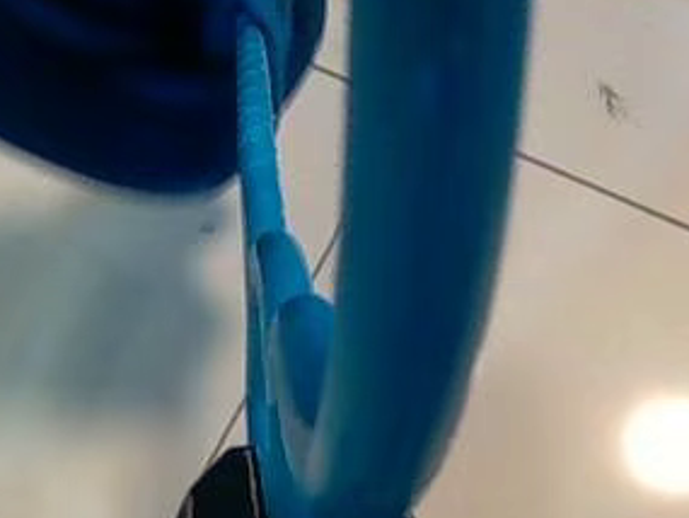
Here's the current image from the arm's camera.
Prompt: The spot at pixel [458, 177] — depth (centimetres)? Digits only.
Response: 7.1

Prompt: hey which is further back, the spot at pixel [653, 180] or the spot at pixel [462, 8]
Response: spot at pixel [653, 180]

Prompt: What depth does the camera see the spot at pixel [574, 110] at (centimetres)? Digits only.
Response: 83.0

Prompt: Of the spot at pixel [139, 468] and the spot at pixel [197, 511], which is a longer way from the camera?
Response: spot at pixel [139, 468]

